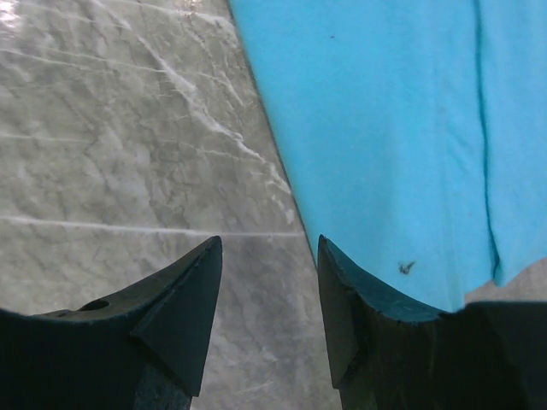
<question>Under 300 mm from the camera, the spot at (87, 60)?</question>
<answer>Yes.</answer>
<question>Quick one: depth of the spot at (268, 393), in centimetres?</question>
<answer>24.4 cm.</answer>
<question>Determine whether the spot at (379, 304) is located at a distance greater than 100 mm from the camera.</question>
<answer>No.</answer>
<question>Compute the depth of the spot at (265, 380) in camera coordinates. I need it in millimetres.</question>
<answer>239 mm.</answer>
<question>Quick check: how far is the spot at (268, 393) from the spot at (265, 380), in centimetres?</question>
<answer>1.4 cm.</answer>
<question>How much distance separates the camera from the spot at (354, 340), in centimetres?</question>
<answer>7.2 cm.</answer>
